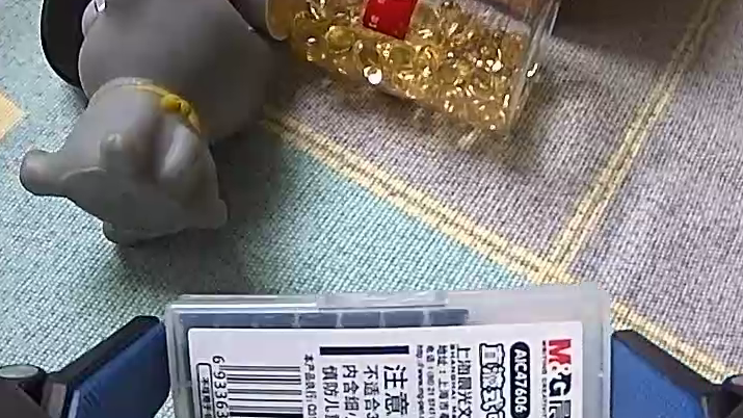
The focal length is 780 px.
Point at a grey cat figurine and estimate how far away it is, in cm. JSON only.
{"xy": [175, 73], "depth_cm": 18.2}
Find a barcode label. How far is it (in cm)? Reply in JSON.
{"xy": [249, 406], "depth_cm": 13.1}
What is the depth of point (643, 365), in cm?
12.2
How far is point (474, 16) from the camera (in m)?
0.193
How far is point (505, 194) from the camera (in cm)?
21.3
